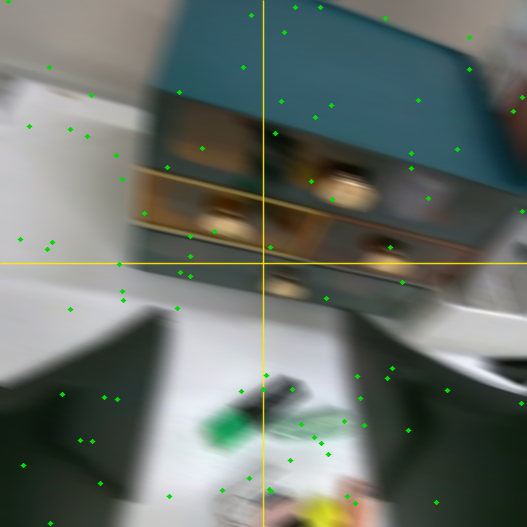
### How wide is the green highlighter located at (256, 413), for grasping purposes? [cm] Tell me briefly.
2.7cm wide.

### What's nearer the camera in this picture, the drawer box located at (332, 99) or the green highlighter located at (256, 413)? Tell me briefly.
Looks like the drawer box.

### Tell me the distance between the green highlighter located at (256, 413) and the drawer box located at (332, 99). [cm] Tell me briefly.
Approximately 29.1cm.

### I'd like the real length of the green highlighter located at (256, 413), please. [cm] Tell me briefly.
10.5cm.

